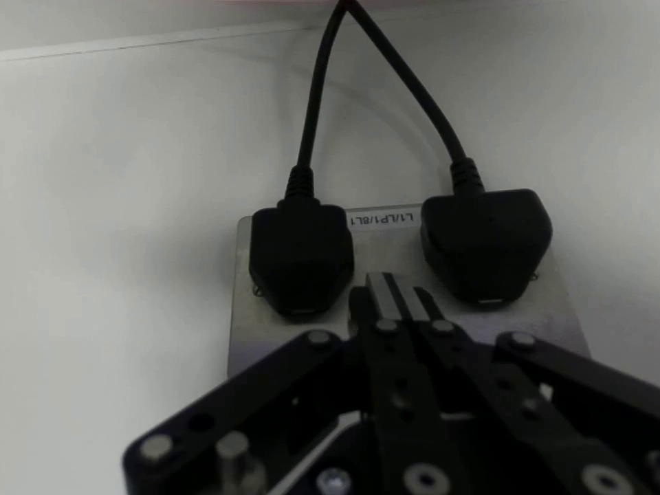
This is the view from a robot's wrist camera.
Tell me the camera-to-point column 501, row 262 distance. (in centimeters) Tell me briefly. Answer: The camera is 19.5 cm from point column 501, row 262.
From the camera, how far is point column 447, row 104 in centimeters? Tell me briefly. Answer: I'd estimate 27.8 cm.
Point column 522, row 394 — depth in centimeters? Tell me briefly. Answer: Looks like 9.6 cm.
